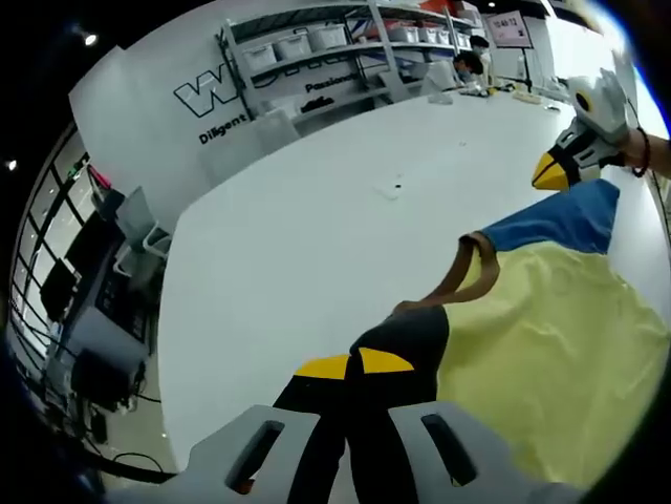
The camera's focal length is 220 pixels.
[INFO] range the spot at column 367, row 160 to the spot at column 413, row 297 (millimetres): 242
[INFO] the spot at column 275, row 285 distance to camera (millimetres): 183
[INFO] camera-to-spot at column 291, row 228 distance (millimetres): 221
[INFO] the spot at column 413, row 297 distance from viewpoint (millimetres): 188
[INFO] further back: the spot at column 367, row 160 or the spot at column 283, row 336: spot at column 367, row 160
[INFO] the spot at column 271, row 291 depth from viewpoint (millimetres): 179
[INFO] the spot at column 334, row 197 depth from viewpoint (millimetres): 263
